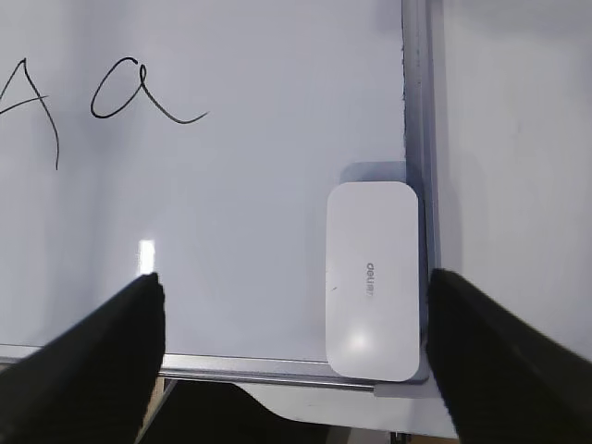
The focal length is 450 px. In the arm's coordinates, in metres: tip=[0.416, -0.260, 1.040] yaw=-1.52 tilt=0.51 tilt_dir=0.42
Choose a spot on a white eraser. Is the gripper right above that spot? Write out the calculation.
White eraser: pixel (372, 278)
Spot straight below the gripper: (344, 255)
Offset right in the image ~ 0.018 m
Offset up in the image ~ -0.016 m
Image right, in the arm's axes = (cos(yaw), sin(yaw)) = (cos(-1.52), sin(-1.52)) = (0.051, -0.999)
Image up, in the arm's axes = (-sin(yaw), cos(yaw)) = (0.999, 0.051)
Move = offset right * image right + offset up * image up = 0.018 * (0.051, -0.999) + (-0.016) * (0.999, 0.051) = (-0.015, -0.019) m
New position = tip + move = (0.416, -0.260) + (-0.015, -0.019) = (0.401, -0.279) m
Distance to move = sqrt((-0.015)**2 + (-0.019)**2) = 0.024 m
Lined up (within 0.02 m)? 0.024 >= 0.02, so no
